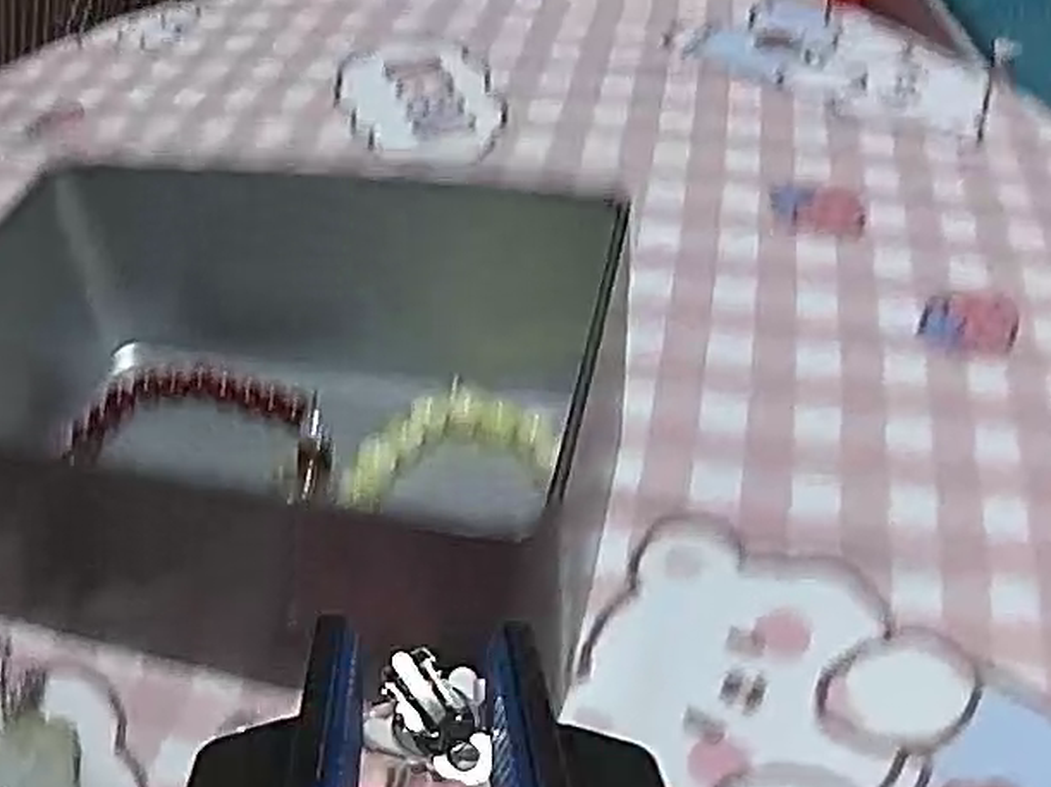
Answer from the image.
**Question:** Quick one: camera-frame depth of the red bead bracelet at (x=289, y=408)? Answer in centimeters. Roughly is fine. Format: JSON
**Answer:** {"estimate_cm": 27}

